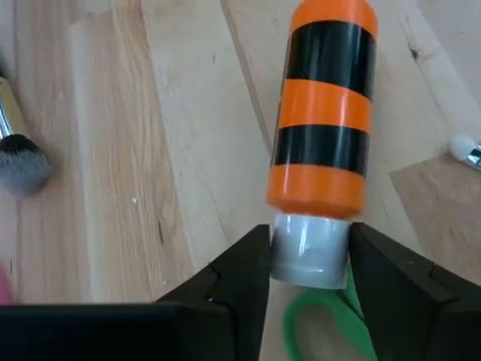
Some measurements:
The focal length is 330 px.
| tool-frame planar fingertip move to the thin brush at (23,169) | Left: 0.126 m and up: 0.013 m. |
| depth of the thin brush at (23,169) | 0.142 m. |
